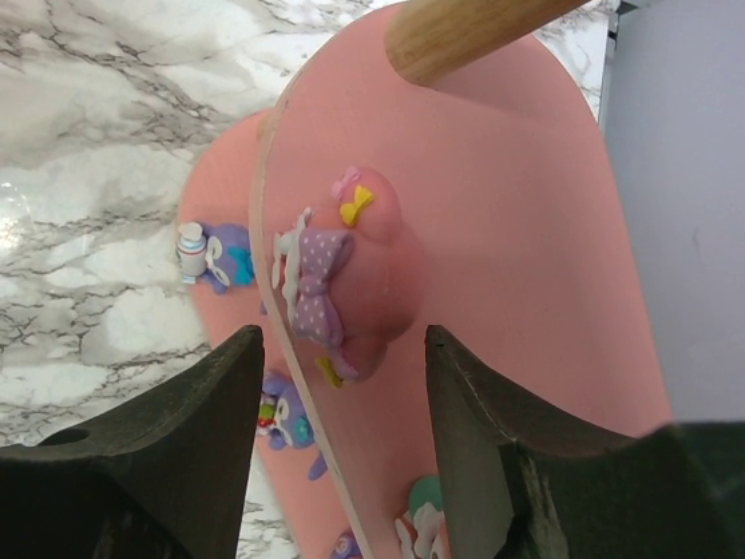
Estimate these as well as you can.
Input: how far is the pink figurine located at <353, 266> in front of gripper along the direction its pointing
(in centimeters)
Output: 3.5
